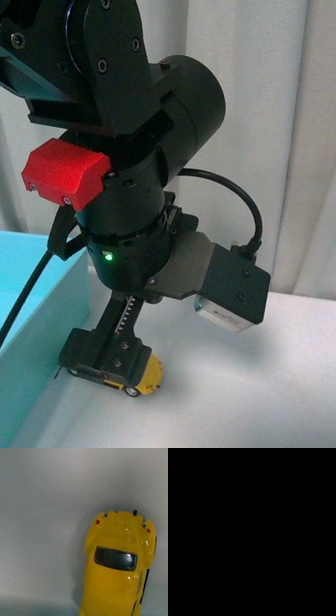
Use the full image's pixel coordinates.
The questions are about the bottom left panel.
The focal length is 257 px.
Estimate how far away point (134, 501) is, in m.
0.17
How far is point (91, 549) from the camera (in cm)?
16.1
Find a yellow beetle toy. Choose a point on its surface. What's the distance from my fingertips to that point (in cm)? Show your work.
Where the fingertips would meet: at (91, 601), depth: about 10.2 cm
Yellow beetle toy: at (119, 572), depth: about 15.4 cm
Forward = object depth - fingertip depth = 15.4 - 10.2 = 5.2 cm
Right of the fingertips: about 2.2 cm
Down from the fingertips: about -0.6 cm
Total distance = sqrt(forward^2 + right^2 + down^2) = sqrt(5.2^2 + 2.2^2 + (-0.6)^2) = 5.7 cm
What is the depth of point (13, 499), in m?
0.20
